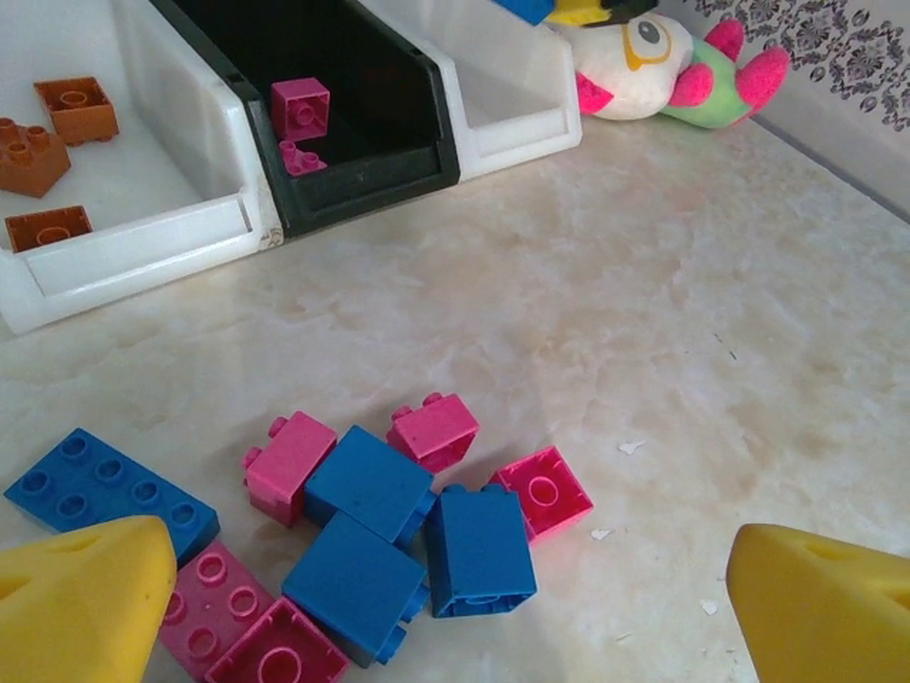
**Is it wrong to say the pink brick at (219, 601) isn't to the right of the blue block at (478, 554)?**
No.

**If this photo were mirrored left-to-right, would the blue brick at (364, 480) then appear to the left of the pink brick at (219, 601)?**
Yes.

